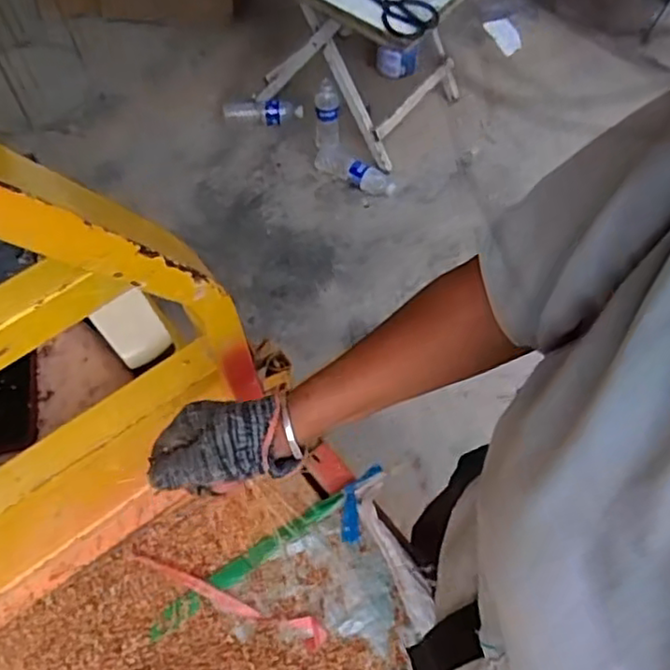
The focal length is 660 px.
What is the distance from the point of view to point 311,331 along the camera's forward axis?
1.51 metres

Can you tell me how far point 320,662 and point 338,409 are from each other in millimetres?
371

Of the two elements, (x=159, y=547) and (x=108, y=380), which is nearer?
(x=108, y=380)

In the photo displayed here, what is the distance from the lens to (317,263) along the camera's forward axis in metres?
1.58

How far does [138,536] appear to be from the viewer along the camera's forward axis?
777 millimetres

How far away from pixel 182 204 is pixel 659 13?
1.49m

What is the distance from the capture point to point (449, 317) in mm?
468

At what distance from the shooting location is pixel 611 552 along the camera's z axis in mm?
260

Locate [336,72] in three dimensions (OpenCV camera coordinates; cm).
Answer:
(0.4, -61.1, 152.2)

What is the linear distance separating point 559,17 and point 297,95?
93.4cm

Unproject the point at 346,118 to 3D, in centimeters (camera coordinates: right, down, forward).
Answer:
(2.8, -54.6, 164.8)

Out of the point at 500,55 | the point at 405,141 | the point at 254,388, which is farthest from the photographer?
the point at 500,55

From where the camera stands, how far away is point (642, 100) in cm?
193.3

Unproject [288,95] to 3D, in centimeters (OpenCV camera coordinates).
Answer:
(-12.2, -62.5, 171.1)

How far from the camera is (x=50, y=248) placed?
359 mm

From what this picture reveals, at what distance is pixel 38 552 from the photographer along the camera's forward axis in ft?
2.38

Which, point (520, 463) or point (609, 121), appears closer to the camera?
point (520, 463)

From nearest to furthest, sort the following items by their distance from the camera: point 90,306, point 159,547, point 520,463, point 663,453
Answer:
point 663,453
point 520,463
point 90,306
point 159,547

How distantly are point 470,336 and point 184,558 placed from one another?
48.3cm

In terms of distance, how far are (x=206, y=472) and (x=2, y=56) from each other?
1.81m

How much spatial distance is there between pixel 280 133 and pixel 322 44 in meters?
0.31

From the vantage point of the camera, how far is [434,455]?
1373mm

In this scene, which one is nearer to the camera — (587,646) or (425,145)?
(587,646)
